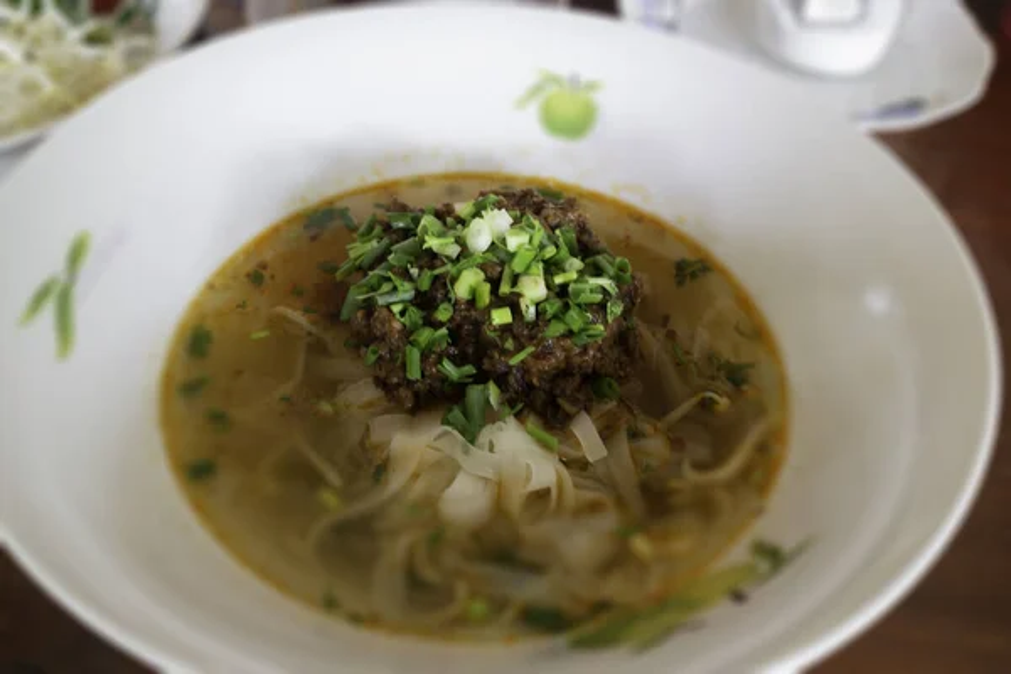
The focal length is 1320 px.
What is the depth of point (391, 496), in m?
0.296
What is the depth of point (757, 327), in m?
0.320
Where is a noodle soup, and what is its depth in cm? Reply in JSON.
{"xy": [486, 432], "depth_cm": 29.4}
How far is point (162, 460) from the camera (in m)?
0.289
